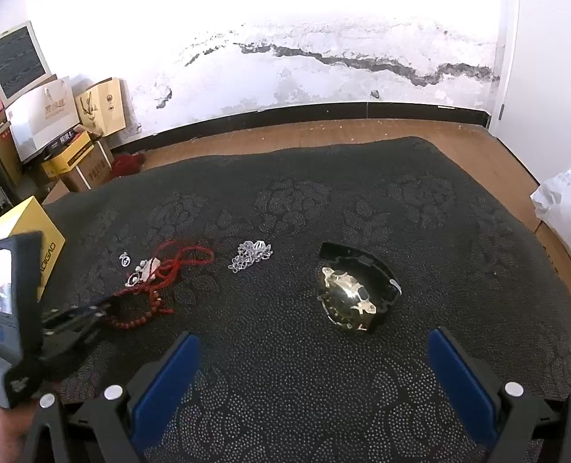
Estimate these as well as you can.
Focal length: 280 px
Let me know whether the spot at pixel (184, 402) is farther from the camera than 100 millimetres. Yes
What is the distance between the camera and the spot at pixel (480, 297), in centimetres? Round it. About 21 centimetres from the camera.
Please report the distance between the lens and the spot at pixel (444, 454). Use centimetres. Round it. The spot at pixel (444, 454) sits about 12 centimetres away.
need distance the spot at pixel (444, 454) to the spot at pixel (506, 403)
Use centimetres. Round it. That's roughly 15 centimetres.
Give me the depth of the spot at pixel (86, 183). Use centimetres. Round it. 125 centimetres, roughly.
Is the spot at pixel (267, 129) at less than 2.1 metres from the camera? Yes
